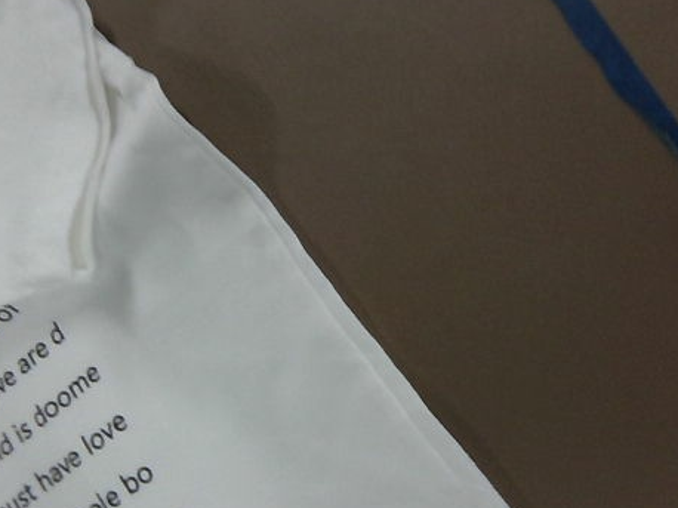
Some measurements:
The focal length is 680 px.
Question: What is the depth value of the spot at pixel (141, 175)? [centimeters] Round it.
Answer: Around 26 cm

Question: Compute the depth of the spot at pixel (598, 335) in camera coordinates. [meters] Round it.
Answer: Around 0.22 m

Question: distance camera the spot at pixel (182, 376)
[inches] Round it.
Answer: Around 11 in

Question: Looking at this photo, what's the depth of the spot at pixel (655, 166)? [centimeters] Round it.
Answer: Around 22 cm

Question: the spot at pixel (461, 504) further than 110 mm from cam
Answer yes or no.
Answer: Yes

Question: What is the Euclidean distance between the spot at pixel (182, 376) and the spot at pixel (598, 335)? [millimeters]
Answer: Around 152 mm

